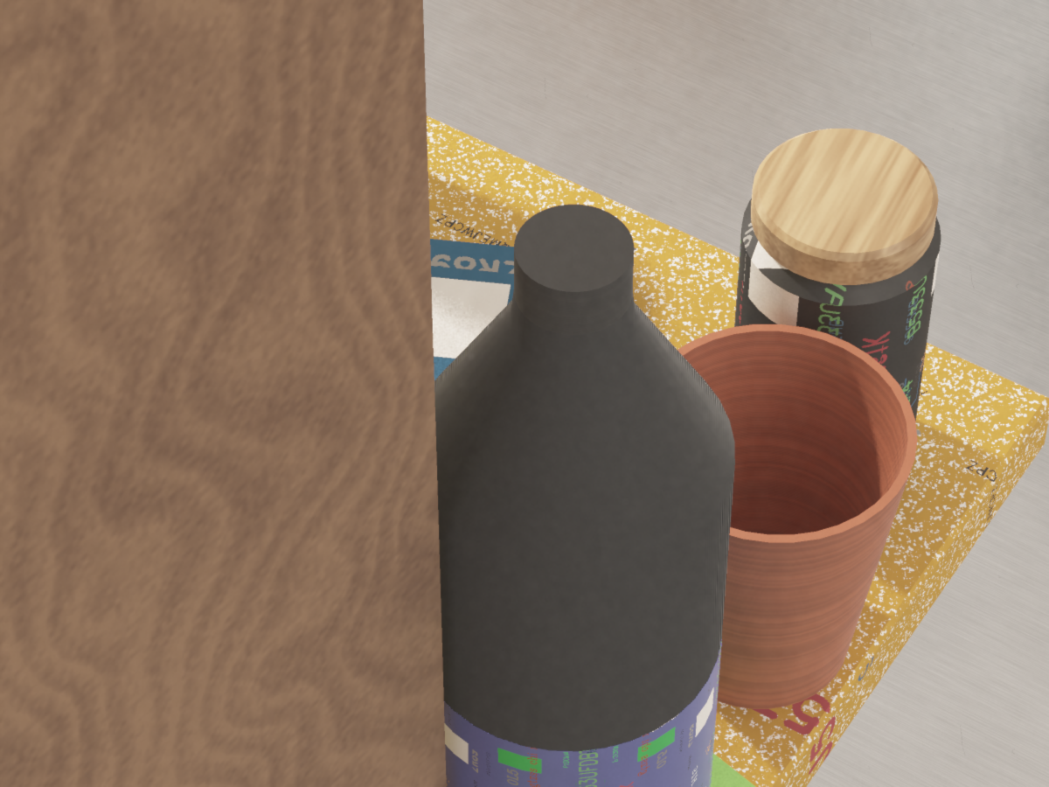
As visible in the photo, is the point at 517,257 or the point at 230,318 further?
the point at 517,257

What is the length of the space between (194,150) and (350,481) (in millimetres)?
147

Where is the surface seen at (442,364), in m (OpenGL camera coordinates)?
(-0.029, 0.011, -1.204)

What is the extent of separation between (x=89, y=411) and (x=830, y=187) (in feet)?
1.436

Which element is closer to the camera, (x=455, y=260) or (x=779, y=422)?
(x=779, y=422)

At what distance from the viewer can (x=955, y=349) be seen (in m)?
2.094

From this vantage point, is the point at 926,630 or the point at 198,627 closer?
the point at 198,627

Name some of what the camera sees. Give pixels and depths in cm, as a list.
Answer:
- bottle (580, 530): 86.0 cm

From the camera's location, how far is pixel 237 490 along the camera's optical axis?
77.1 centimetres

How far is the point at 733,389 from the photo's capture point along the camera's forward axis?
1.105 metres

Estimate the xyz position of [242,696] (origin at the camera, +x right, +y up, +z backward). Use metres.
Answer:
(-0.070, -0.075, -0.826)

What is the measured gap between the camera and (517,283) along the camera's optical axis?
2.743 ft

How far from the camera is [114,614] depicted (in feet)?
2.484

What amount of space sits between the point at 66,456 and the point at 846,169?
1.471 feet

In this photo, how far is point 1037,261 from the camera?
2143mm

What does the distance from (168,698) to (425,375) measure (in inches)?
3.91

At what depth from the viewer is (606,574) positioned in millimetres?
865

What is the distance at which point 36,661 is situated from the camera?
0.741m
